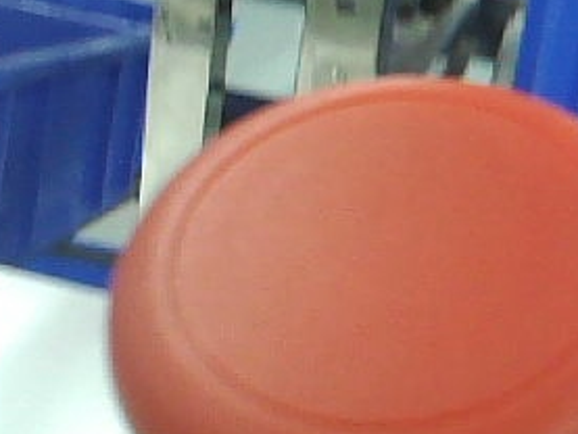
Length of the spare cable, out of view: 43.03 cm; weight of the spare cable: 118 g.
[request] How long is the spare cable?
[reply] 43.03 cm
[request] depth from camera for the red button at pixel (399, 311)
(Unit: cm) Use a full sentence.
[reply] The camera sees the red button at pixel (399, 311) at a depth of 7 centimeters.
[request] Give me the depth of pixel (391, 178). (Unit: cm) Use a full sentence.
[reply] The camera is separated from pixel (391, 178) by 8 centimeters.
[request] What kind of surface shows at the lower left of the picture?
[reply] A plain, bright white surface shows there.
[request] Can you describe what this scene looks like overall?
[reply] A large, round, orange-red object with a smooth top and a raised rim fills much of the view. Behind it are blue plastic-looking pieces, pale upright strips and some blurry dark and light shapes. A white surface shows at the lower left.
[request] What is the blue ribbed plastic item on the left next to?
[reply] A pale upright strip
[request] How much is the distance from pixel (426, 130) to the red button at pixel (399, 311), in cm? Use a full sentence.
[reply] From pixel (426, 130) to the red button at pixel (399, 311) it is 2 centimeters.
